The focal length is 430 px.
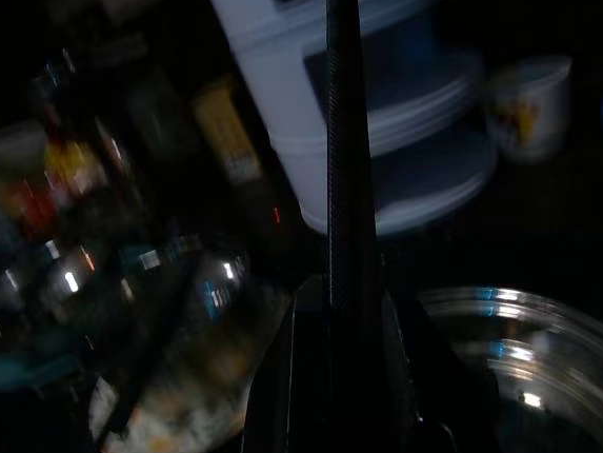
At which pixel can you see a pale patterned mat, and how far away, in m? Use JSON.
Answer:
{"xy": [178, 424], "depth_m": 0.329}

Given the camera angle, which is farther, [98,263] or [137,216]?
[137,216]

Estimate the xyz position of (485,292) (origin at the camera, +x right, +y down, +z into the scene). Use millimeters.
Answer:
(109, 39, 250)

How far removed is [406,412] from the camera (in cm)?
6.6

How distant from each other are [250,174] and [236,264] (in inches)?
15.18

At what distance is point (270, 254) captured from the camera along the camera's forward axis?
0.498 meters

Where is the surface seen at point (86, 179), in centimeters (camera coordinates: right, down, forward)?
(-41.6, -9.1, 84.0)

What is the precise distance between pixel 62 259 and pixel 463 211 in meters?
0.454

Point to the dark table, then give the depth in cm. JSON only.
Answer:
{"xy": [566, 234], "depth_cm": 35.0}

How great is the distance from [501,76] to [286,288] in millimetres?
330

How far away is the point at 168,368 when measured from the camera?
300mm

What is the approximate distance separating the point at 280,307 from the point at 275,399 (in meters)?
0.324

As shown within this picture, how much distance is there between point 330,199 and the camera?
109 millimetres

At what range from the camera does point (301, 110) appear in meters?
0.389

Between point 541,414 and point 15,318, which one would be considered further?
point 15,318

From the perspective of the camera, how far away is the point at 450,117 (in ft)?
1.264

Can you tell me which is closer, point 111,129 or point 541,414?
point 541,414

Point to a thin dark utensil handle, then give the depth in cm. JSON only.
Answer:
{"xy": [344, 138], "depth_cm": 11.5}

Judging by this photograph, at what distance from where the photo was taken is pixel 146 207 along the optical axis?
0.679 meters

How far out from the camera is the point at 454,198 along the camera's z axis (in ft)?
1.396
